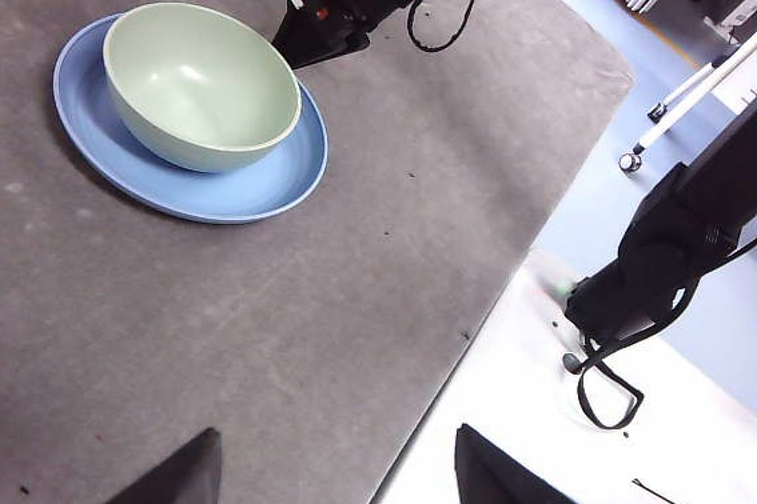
### What's the along-axis gap between the gripper tips and the blue plate @ <224, 198>? Roughly is fine. Write numbers in words.
thirteen inches

### Before approaching the green bowl @ <199, 86>, how far must I move horizontally and vertically to be lined up? Roughly is fine. Write numbers in words.
four inches left, then two inches up

### Please report the distance between the lens and the green bowl @ <199, 86>. Roughly is fine. Write numbers in words.
nineteen inches

### left/right distance from the fingertips to the blue plate @ <224, 198>
Roughly is fine. Write numbers in words.
three inches left

